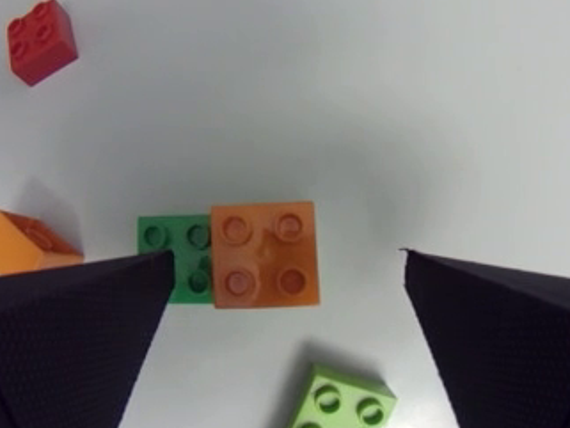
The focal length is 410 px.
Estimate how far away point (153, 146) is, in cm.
16.5
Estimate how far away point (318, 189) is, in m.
0.16
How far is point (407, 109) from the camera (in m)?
0.17
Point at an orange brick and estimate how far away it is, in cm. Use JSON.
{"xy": [265, 260], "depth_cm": 11.5}
